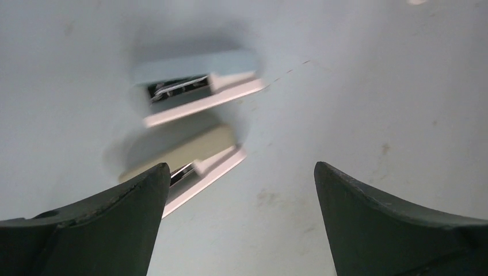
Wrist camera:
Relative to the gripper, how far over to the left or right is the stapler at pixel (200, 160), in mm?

That's 35 mm left.

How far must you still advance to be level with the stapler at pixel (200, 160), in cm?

Looks like 3.7 cm.

